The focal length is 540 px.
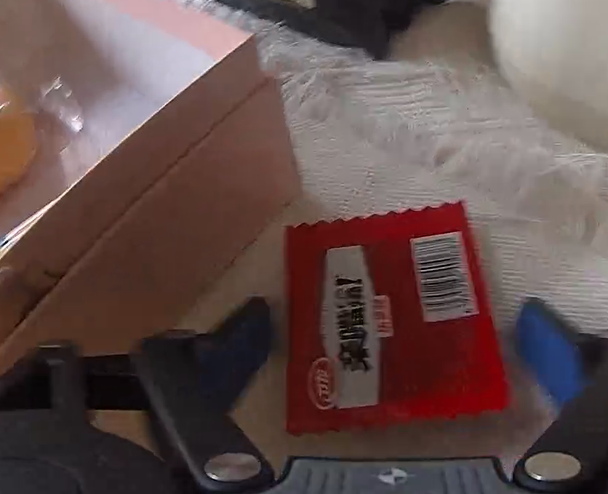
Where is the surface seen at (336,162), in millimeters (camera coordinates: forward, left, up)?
(197, -12, 31)

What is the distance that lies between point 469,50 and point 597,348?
0.551ft

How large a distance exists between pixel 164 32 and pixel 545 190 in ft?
0.466

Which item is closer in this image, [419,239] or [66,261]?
[66,261]

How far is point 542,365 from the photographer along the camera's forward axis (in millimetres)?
109

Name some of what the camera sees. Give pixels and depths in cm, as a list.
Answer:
- red snack packet (387,270): 16.7 cm

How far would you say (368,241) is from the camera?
0.569 feet

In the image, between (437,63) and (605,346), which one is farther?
(437,63)

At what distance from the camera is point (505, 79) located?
0.201 meters

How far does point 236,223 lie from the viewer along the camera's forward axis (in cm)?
17.1

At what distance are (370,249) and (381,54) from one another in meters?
0.099

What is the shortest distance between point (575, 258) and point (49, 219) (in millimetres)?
153

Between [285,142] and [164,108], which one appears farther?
[285,142]

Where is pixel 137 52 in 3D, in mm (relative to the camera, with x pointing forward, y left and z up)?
(193, 67, 72)

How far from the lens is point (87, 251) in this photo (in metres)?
0.130

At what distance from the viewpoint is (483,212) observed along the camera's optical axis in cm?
17.5

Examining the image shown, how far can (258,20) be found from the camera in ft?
0.825

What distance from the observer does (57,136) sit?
225 millimetres
